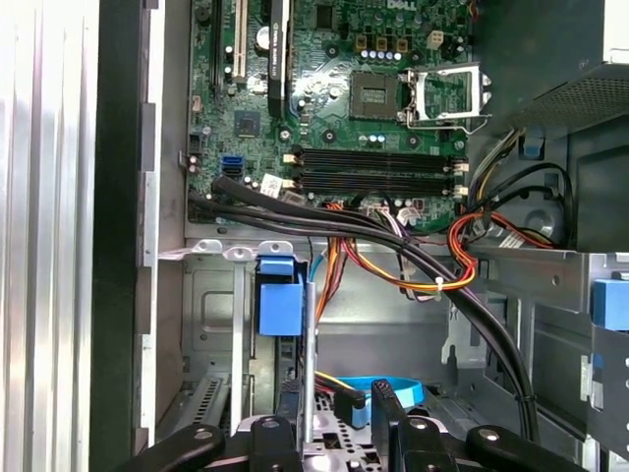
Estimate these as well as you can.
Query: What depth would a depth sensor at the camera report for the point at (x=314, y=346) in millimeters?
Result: 212 millimeters
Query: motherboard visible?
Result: yes
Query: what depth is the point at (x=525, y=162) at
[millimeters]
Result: 365 millimeters
